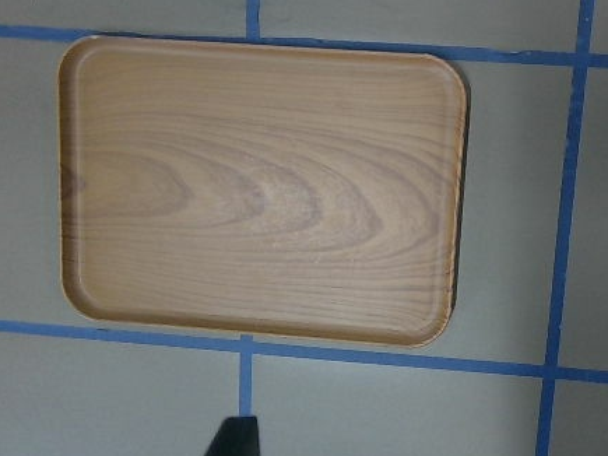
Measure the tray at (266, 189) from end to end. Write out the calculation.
Real size ≈ 31.5 cm
Opposite edges: (60, 179), (459, 202)
Size in the image = √((459 − 60)² + (202 − 179)²) = 400 px
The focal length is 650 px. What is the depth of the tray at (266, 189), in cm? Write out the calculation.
Depth = focal length × real size / size in the image = 650 × 31.5 / 400 = 51.2 cm
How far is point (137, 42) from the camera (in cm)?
49.3
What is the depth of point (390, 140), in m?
0.49
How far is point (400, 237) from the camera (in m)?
0.50
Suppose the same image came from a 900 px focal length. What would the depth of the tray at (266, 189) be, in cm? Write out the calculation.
Depth = focal length × real size / size in the image = 900 × 31.5 / 400 = 70.9 cm
